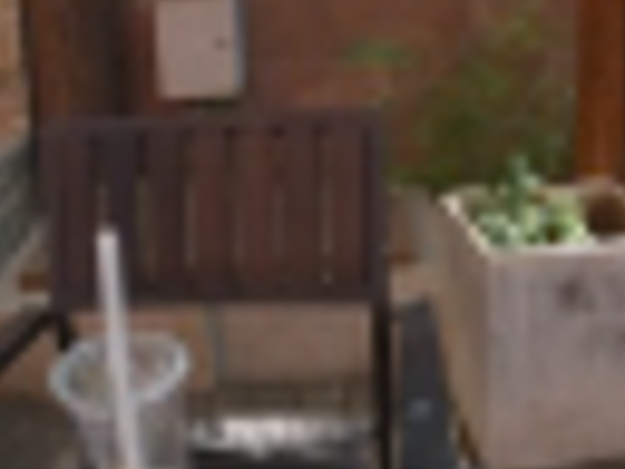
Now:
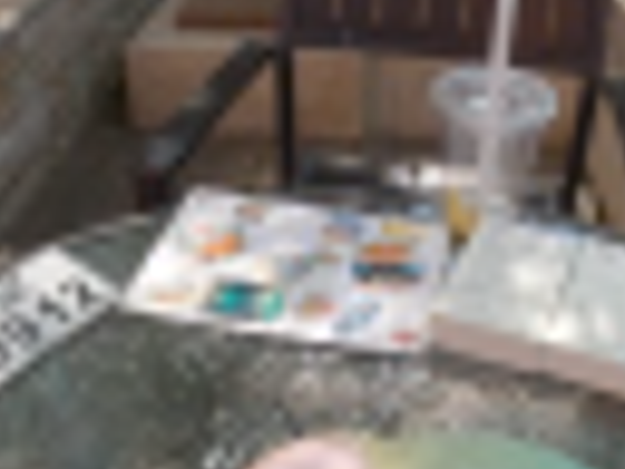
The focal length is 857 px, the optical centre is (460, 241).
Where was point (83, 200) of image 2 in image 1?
out of view
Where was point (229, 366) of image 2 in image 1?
out of view
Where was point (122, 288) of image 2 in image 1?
out of view
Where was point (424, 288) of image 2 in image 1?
out of view
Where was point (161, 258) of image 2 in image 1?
out of view
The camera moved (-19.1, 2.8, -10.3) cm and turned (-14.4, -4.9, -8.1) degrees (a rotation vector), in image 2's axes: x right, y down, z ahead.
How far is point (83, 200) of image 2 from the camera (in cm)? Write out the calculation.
Match in image 1: out of view, so can't triangulate
Depth ≈ 197.9 cm
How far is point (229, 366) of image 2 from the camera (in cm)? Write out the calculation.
Match in image 1: out of view, so can't triangulate
Depth ≈ 51.9 cm
